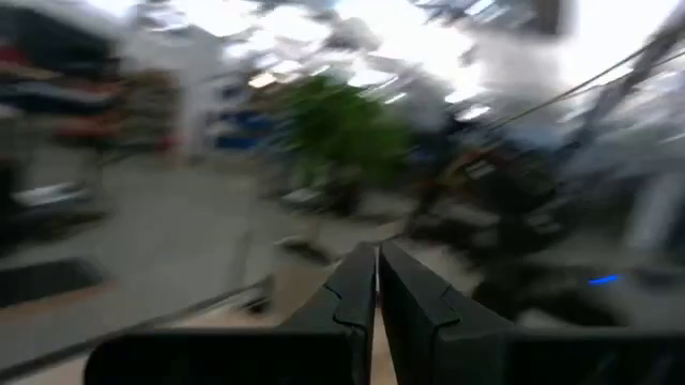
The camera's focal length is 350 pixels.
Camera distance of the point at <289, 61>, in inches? 175.7
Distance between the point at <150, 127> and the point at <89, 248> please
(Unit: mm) 2151
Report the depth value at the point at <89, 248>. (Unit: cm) 249.9
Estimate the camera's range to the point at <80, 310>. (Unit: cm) 183.2
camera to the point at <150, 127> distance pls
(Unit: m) 4.198
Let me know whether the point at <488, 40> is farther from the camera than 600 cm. Nope
